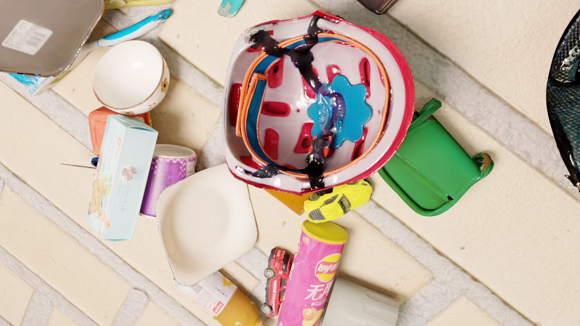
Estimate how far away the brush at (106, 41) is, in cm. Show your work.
Edges: (15, 78), (171, 13)
True size parallel to the image plane ≈ 26.7 cm
Apparent size = √((171 − 15)² + (78 − 13)²) = 169 px
Focal length ≈ 420 px
Distance from the camera = focal length × true size ÷ apparent size = 420 × 26.7 ÷ 169 = 66.4 cm
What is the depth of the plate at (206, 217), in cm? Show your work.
Edges: (191, 175), (222, 268)
True size parallel to the image plane ≈ 15.2 cm
Apparent size = √((222 − 191)² + (268 − 175)²) = 98 px
Distance from the camera = focal length × true size ÷ apparent size = 420 × 15.2 ÷ 98 = 65.1 cm
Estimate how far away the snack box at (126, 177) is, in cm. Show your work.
Edges: (134, 118), (106, 240)
True size parallel to the image plane ≈ 18.3 cm
Apparent size = √((134 − 106)² + (240 − 118)²) = 125 px
Distance from the camera = focal length × true size ÷ apparent size = 420 × 18.3 ÷ 125 = 61.5 cm
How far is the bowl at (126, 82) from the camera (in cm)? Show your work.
Edges: (92, 77), (169, 77)
True size parallel to the image plane ≈ 11.7 cm
Apparent size = 169 − 92 = 77 px
Distance from the camera = focal length × true size ÷ apparent size = 420 × 11.7 ÷ 77 = 63.8 cm
